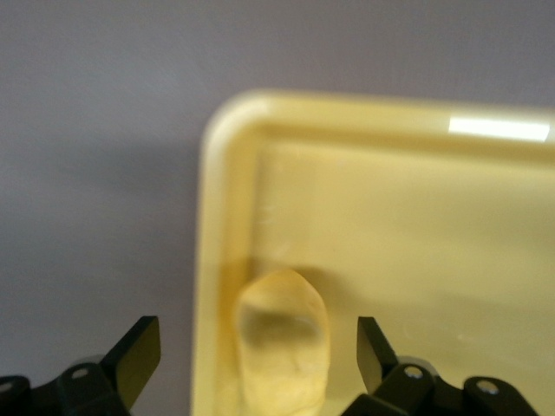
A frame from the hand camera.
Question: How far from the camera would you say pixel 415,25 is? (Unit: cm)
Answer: It's 19.1cm away.

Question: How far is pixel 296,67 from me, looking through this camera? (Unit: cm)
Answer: It's roughly 21.0cm from the lens.

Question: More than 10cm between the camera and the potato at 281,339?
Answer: yep

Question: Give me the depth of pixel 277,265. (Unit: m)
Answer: 0.237m or so.

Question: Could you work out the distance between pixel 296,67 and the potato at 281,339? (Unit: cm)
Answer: Looks like 16.8cm.

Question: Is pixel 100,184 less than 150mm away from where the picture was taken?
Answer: nope

